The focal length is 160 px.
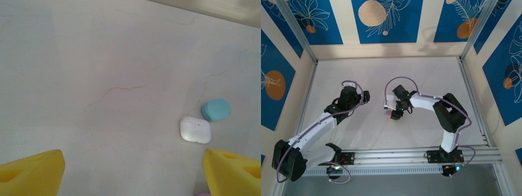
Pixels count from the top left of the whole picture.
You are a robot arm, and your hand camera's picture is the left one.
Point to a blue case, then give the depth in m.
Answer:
(216, 109), 0.313 m

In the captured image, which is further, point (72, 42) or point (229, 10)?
point (229, 10)

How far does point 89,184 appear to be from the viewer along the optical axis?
0.736ft

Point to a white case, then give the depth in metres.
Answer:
[195, 130], 0.284 metres

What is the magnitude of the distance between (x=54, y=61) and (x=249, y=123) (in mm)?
427

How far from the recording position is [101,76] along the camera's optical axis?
0.306m

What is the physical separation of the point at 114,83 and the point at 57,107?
10.9cm

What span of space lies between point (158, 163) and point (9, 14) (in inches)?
15.55

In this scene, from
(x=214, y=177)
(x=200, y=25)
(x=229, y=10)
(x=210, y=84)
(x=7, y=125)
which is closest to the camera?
(x=214, y=177)

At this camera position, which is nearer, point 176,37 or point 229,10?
point 176,37

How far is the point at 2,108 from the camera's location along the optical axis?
0.773 feet

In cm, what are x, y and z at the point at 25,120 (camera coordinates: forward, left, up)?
(23.7, 15.8, -3.5)

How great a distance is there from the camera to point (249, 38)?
1.692 ft

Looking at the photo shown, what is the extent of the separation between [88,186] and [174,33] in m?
0.397

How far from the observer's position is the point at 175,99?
1.077 feet

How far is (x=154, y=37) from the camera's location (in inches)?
15.51

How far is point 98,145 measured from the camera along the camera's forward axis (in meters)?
0.250

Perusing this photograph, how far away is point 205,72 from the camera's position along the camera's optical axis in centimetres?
38.8

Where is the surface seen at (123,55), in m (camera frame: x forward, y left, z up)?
(0.342, 0.015, 0.088)
